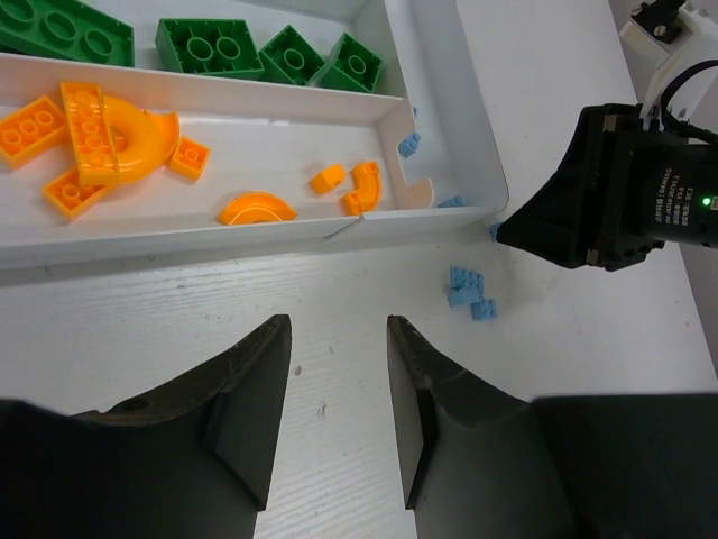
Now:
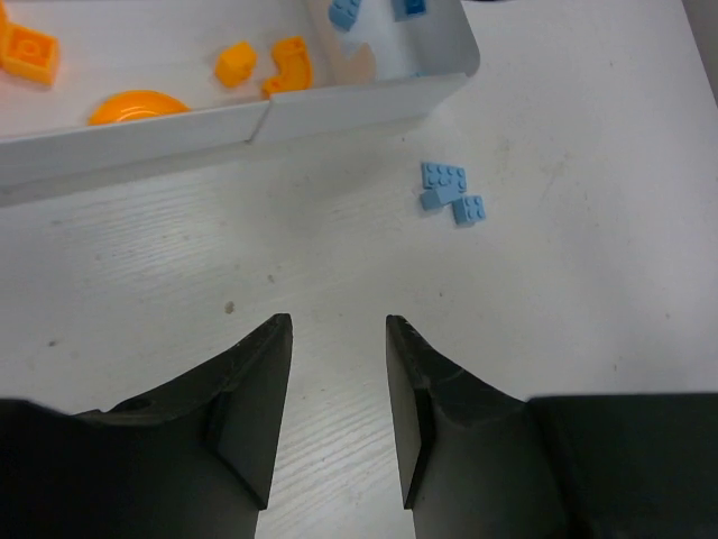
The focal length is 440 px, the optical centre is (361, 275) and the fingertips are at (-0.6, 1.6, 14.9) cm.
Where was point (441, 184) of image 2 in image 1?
[464, 286]
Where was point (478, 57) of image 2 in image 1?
[507, 196]
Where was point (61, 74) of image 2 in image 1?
[204, 173]
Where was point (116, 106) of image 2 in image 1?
[241, 202]
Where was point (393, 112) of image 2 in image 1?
[436, 227]
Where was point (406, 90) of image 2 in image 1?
[449, 215]
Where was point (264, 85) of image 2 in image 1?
[344, 196]
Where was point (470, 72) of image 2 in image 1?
[499, 206]
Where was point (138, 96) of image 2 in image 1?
[258, 196]
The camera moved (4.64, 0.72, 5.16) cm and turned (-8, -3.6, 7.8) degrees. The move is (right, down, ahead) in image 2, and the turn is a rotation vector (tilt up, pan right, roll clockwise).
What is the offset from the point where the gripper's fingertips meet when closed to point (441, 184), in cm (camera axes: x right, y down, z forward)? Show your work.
Same point in image 1: (464, 286)
Lens distortion: small
Corrected for the turn = (464, 286) rotated by (8, 3.6, -7.8) degrees = (491, 208)
Disparity in x = 491 - 441 = 50 px
Pixels from centre = 491 - 361 = 130 px
Depth = (focal length * move right - pixels from centre * move ahead) / disparity = (440 * 4.64 - 130 * 5.16) / 50 = (2041.6 - 670.8) / 50 = 1370.8 / 50 = 27.4 cm
Right of the camera = (x - centre x) * depth / focal length = (441 - 361) * 27.4 / 440 = 5.0 cm
Down from the camera = (y - centre y) * depth / focal length = (184 - 275) * 27.4 / 440 = -5.7 cm
Offset = (right, down, depth) - fingertips = (5.0, -5.7, 27.4) - (-0.6, 1.6, 14.9) = (5.6, -7.3, 12.5) cm
Would closing now pinch that exact spot? no
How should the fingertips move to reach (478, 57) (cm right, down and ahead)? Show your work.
Same point in image 1: (507, 196)
Lens distortion: small
Corrected for the turn = (507, 196) rotated by (8, 3.6, -7.8) degrees = (528, 105)
Disparity in x = 528 - 478 = 50 px
Pixels from centre = 528 - 361 = 167 px
Depth = (focal length * move right - pixels from centre * move ahead) / disparity = (440 * 4.64 - 167 * 5.16) / 50 = (2041.6 - 861.72) / 50 = 1179.88 / 50 = 23.6 cm
Right of the camera = (x - centre x) * depth / focal length = (478 - 361) * 23.6 / 440 = 6.3 cm
Down from the camera = (y - centre y) * depth / focal length = (57 - 275) * 23.6 / 440 = -11.7 cm
Offset = (right, down, depth) - fingertips = (6.3, -11.7, 23.6) - (-0.6, 1.6, 14.9) = (6.9, -13.3, 8.7) cm
Would closing now pinch that exact spot? no
